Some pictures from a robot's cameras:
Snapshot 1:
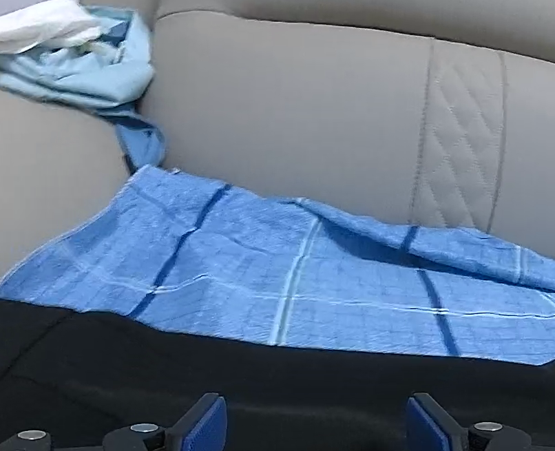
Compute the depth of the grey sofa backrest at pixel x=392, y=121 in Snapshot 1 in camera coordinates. About 49.6 centimetres.
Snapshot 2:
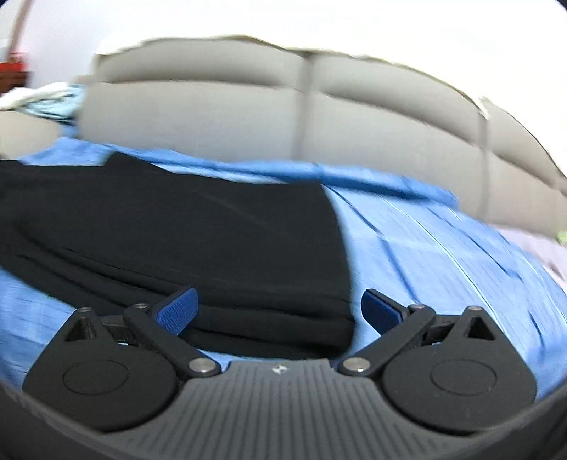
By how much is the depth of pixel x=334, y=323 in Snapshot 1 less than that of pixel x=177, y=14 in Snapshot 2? 31.0 centimetres.
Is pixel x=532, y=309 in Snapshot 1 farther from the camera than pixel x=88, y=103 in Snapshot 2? No.
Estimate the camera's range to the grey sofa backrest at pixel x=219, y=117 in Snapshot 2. About 59.5 centimetres.
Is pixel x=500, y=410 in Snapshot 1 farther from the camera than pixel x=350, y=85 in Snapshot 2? No.
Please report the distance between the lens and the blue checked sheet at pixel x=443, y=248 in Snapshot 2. About 31.3 centimetres.
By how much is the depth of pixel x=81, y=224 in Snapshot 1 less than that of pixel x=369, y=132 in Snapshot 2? 24.9 centimetres.
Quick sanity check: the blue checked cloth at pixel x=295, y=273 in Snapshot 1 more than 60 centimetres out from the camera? No.
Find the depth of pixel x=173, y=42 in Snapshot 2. About 57.4 centimetres.
